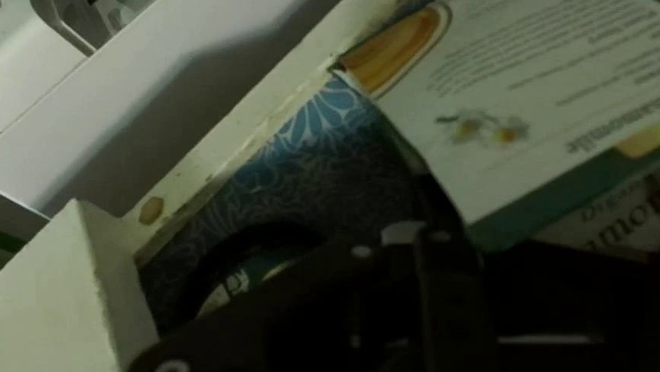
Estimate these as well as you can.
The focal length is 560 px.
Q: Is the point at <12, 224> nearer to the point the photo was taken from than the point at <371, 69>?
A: no
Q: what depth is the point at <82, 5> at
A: roughly 30.1 centimetres
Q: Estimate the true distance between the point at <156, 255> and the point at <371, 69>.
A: roughly 10.4 centimetres
